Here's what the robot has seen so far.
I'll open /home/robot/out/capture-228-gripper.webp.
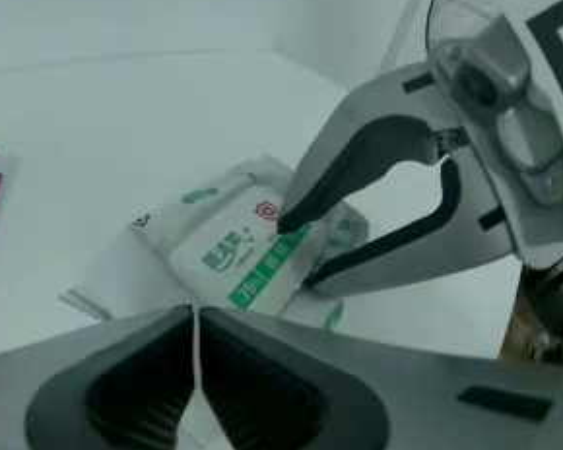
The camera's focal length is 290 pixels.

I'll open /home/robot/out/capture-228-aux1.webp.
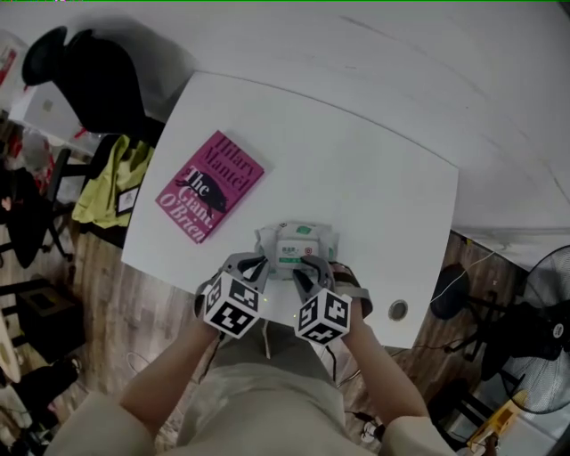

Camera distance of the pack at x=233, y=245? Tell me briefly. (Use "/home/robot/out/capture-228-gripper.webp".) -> 17.4 cm or so.
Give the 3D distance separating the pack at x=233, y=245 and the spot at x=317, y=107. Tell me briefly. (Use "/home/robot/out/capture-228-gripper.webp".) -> Looks like 33.6 cm.
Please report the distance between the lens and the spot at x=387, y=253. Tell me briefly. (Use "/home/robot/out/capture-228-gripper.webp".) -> Around 14.7 cm.
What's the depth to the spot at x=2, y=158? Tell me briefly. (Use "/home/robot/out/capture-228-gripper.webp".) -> 18.0 cm.
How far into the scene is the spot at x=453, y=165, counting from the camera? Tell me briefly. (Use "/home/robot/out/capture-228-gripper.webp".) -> Maybe 13.3 cm.
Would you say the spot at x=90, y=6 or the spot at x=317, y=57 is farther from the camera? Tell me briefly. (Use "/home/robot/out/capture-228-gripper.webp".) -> The spot at x=317, y=57 is the more distant one.
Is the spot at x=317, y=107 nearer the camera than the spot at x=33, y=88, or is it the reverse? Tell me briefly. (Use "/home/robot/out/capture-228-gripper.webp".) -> Pretty sure it's the spot at x=33, y=88.
